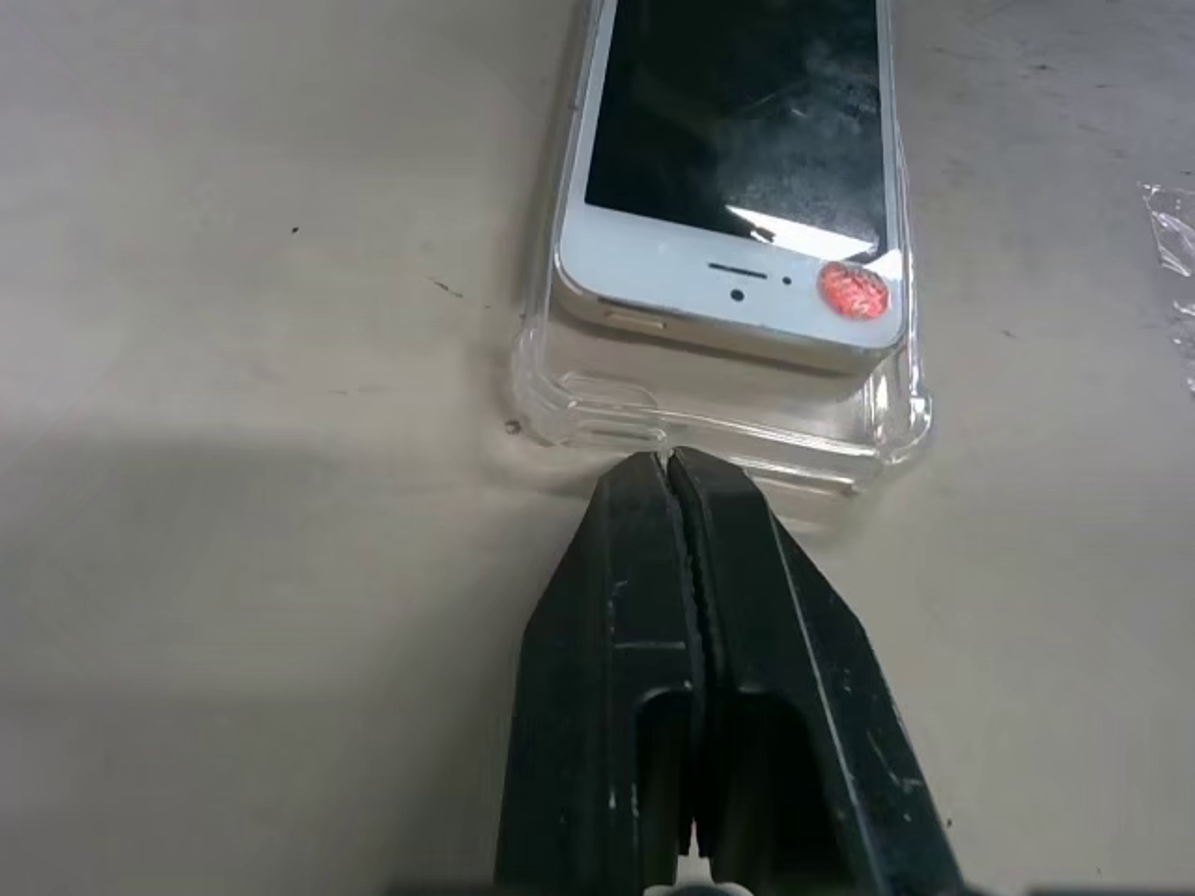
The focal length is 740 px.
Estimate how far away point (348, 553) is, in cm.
9.3
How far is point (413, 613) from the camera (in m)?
0.090
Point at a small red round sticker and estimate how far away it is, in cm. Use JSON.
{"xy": [854, 288], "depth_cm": 11.4}
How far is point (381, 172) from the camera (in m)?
0.118
